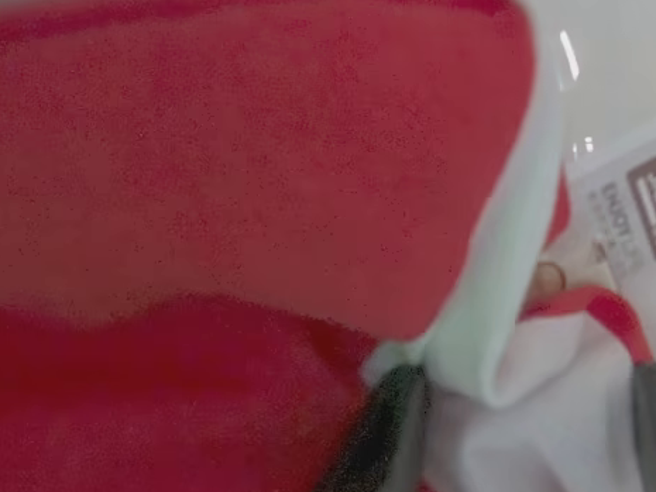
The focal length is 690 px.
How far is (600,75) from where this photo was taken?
11.4 centimetres

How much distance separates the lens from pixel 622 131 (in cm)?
11.7

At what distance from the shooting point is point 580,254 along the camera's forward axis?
0.12m

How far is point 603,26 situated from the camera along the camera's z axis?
112 mm

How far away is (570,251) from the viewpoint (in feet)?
0.38
